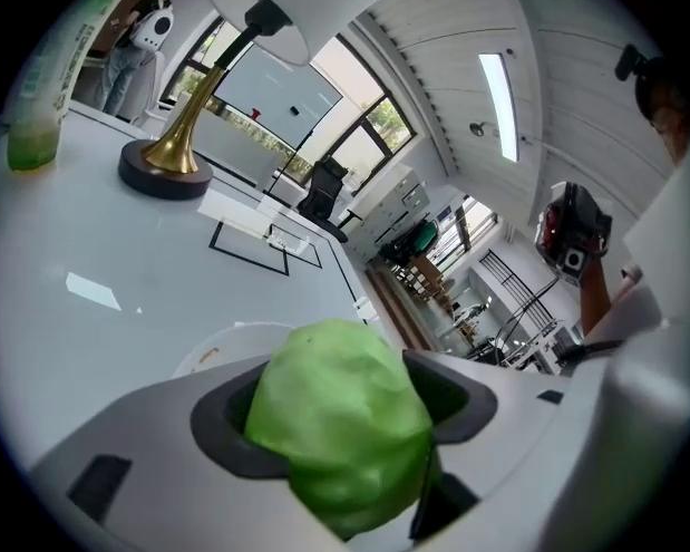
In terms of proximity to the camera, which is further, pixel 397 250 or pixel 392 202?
pixel 397 250

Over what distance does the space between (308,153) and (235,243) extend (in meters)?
2.975

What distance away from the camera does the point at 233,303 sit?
0.419 feet

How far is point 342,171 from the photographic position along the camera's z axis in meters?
1.928

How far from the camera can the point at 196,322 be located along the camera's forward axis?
0.311 ft

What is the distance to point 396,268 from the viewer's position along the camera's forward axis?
4.079 m

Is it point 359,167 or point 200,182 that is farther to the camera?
point 359,167

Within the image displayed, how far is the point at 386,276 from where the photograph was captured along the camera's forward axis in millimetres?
3591

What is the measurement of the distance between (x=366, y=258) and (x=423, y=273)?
1402mm

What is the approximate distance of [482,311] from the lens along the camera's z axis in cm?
457.4

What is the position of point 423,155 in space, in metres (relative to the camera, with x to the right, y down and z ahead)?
(1.498, -2.310, 2.648)

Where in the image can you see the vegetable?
(337, 423)

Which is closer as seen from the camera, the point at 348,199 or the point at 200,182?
the point at 200,182

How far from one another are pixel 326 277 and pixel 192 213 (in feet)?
0.678

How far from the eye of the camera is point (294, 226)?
12.81 inches

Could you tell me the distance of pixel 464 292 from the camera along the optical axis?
5.732m

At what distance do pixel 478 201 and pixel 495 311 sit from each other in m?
4.084

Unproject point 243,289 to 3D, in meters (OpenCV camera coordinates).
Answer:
(-0.096, 0.013, 0.145)
